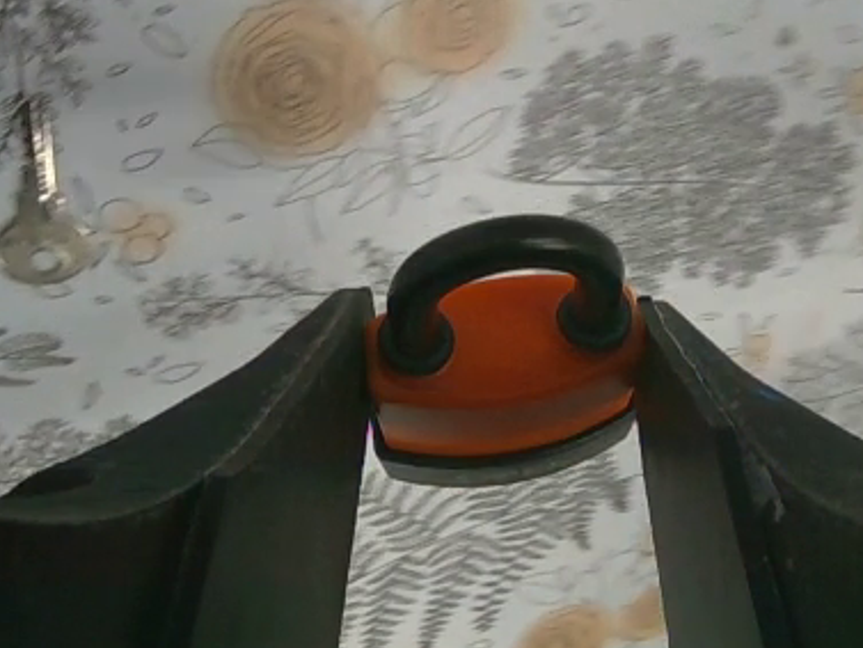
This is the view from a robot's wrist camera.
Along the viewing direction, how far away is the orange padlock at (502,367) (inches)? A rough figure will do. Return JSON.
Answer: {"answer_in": 5}
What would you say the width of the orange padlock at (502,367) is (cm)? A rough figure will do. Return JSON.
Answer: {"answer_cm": 4}
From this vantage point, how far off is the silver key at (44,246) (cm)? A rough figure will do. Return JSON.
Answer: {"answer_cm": 20}
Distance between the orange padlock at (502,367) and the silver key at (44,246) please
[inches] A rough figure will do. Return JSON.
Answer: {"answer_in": 5}
